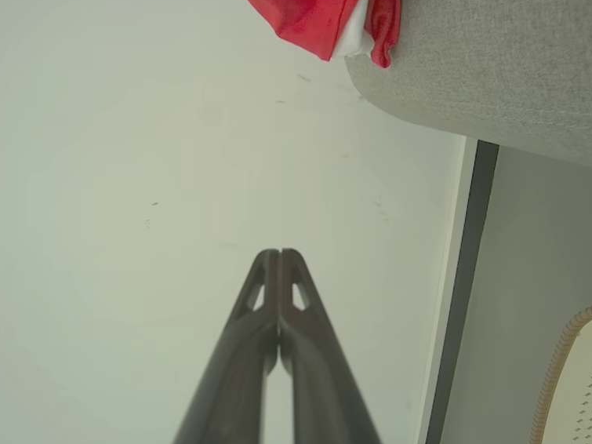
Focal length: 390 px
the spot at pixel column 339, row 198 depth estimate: 68 centimetres
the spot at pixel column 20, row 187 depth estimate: 59 centimetres
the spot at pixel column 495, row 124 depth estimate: 24 centimetres
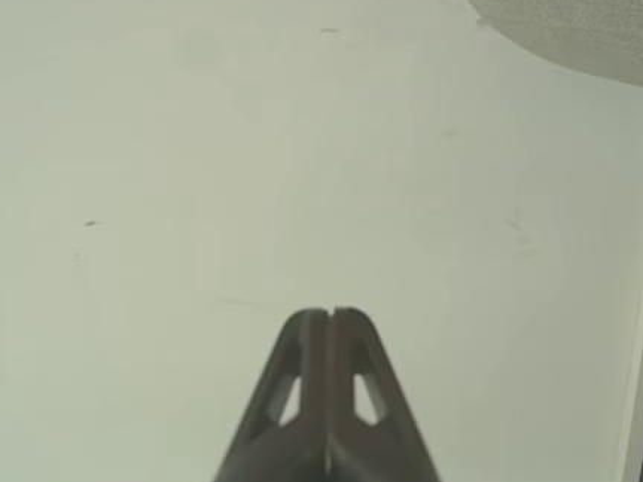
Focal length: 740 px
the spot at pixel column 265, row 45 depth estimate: 61 centimetres
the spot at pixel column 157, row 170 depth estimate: 64 centimetres
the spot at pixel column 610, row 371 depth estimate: 76 centimetres
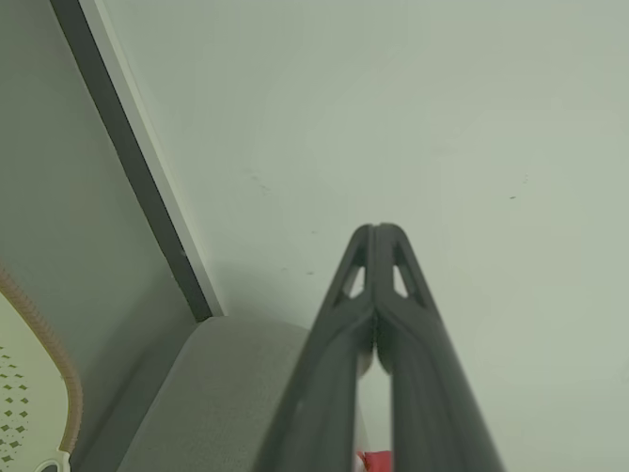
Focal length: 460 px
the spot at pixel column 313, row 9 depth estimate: 56 centimetres
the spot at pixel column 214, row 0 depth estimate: 58 centimetres
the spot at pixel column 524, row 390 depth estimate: 86 centimetres
